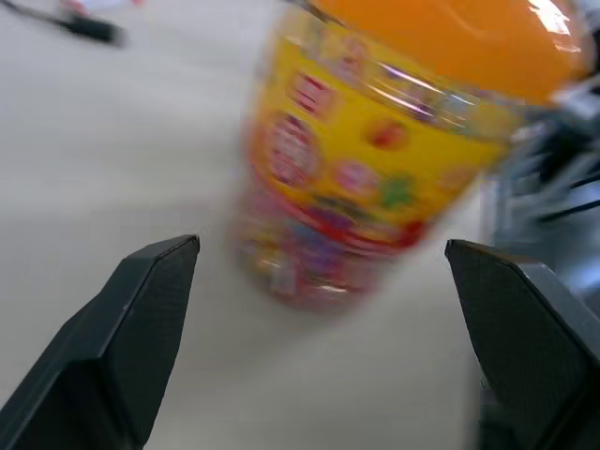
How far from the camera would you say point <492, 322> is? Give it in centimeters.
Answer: 8.0 centimeters
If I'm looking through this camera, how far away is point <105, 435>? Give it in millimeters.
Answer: 61 millimeters
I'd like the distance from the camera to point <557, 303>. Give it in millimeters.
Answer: 65 millimeters
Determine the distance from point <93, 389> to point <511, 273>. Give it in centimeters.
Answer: 8.0 centimeters
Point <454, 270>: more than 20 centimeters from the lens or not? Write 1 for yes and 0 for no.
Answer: 0
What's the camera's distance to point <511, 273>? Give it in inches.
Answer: 2.9 inches
